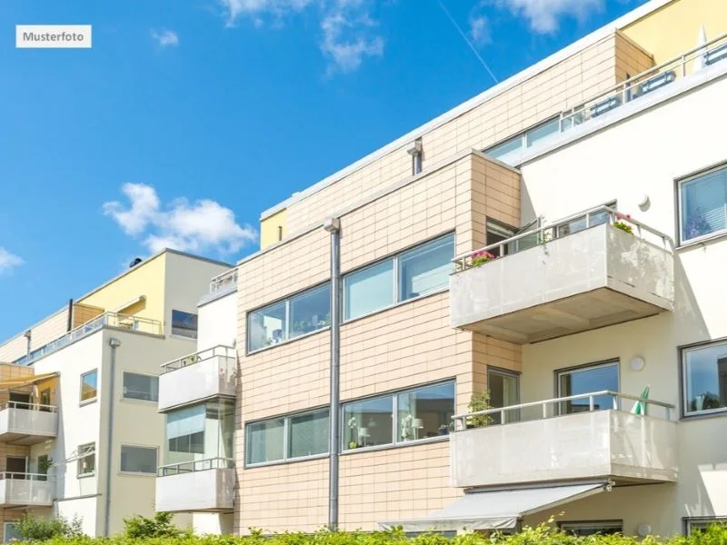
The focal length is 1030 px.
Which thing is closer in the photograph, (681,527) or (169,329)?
(681,527)

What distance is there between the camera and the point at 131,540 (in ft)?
59.7

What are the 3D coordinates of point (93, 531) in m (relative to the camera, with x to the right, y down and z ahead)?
(-9.35, 8.97, 35.66)

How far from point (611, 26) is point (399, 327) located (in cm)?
874

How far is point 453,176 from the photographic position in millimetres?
21172

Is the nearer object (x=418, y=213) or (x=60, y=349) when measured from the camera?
(x=418, y=213)

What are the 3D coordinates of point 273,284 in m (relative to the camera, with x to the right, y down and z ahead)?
(-2.32, 0.32, 26.78)

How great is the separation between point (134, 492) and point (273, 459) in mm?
13228

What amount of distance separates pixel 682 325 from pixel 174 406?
16016mm

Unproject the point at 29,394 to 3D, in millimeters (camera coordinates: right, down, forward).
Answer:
(-13671, 5003, 42219)

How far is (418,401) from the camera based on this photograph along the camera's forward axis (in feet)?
70.0

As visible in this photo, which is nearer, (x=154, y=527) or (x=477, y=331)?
(x=477, y=331)

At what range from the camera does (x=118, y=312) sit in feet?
140

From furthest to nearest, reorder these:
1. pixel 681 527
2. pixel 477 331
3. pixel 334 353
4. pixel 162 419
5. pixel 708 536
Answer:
pixel 162 419 > pixel 334 353 > pixel 477 331 > pixel 681 527 > pixel 708 536

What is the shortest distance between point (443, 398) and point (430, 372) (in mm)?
630

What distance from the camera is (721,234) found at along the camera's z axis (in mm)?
17188

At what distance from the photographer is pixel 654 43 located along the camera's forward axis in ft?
77.0

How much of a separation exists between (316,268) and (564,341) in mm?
7589

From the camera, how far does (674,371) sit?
17562 mm

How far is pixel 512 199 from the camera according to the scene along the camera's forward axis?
69.5 feet

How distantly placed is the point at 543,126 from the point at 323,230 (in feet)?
18.9

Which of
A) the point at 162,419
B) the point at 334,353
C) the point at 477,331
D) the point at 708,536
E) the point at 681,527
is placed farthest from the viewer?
the point at 162,419

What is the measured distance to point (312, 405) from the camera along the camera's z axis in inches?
960
